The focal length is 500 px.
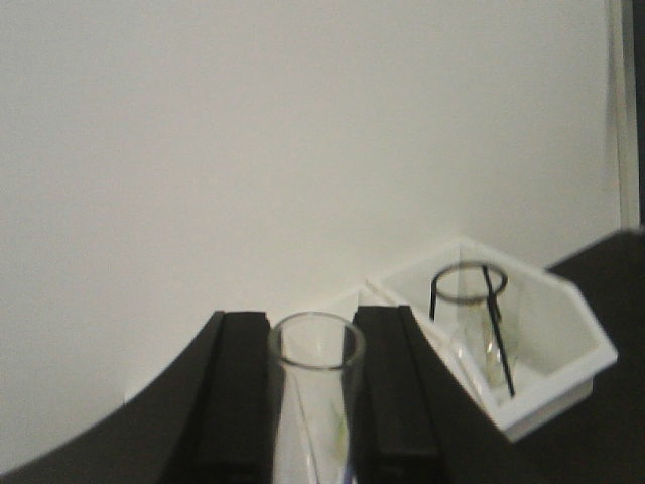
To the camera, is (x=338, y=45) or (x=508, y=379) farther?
(x=338, y=45)

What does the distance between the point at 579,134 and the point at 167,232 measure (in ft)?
2.00

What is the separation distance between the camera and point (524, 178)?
2.367 ft

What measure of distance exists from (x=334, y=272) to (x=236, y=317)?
1.740ft

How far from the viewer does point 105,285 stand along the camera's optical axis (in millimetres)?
532

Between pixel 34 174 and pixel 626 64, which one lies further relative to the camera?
pixel 626 64

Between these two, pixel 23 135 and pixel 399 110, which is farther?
pixel 399 110

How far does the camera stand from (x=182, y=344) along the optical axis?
22.89 inches

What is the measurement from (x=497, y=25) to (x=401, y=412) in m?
0.67

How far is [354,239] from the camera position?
0.64 metres

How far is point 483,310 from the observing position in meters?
0.54

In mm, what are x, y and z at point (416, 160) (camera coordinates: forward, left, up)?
(644, -138, 76)

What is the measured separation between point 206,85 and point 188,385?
0.48 meters

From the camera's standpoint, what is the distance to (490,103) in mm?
667

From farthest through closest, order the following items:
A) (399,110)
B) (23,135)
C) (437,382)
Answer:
(399,110) > (23,135) > (437,382)

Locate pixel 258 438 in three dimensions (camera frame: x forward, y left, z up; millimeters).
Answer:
(77, 8, -34)

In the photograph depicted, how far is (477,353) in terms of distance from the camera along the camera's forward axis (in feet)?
1.80

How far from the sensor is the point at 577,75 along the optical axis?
0.71 metres

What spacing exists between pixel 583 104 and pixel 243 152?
516 mm

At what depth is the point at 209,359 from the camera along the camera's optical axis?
93 mm

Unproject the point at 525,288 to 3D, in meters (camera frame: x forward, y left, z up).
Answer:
(0.577, -0.250, -0.081)

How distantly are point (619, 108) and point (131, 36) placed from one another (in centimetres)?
69.2

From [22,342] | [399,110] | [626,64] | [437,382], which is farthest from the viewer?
[626,64]
